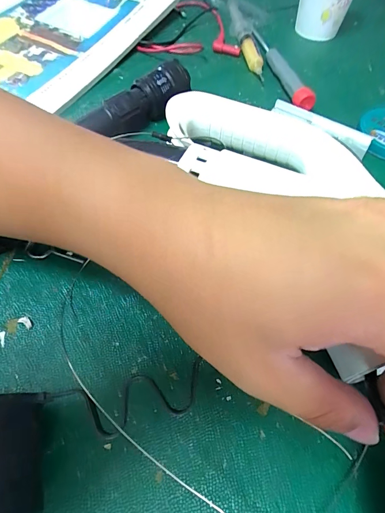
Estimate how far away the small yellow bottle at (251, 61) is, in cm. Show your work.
Endpoints: (243, 38), (262, 81)
Physical size ≈ 5.2 cm
Apparent size = √((262 − 243)² + (81 − 38)²) = 47 px
Focal length ≈ 320 px
Distance from the camera = focal length × physical size ÷ apparent size = 320 × 5.2 ÷ 47 = 35.4 cm
